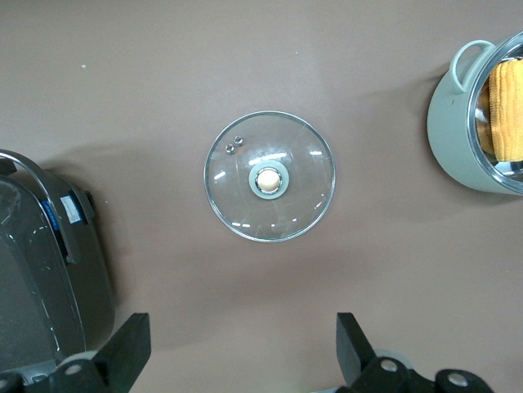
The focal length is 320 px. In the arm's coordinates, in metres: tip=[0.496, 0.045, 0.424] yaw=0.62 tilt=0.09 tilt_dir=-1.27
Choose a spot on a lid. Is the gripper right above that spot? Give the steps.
Lid: pixel (270, 172)
Spot straight below the gripper: (264, 195)
Error right in the picture: about 0.010 m
Error up in the picture: about 0.042 m
Picture right, in the arm's axes = (cos(yaw), sin(yaw)) = (cos(0.62), sin(0.62)) = (0.814, 0.581)
Picture up, in the arm's axes = (-sin(yaw), cos(yaw)) = (-0.581, 0.814)
Move = error right * picture right + error up * picture up = 0.010 * (0.814, 0.581) + 0.042 * (-0.581, 0.814) = (-0.016, 0.040) m
New position = tip + move = (0.496, 0.045) + (-0.016, 0.040) = (0.480, 0.085) m
Length of the move = sqrt((-0.016)^2 + 0.040^2) = 0.043 m
Lined up (within 0.02 m)? 0.043 >= 0.02, so no
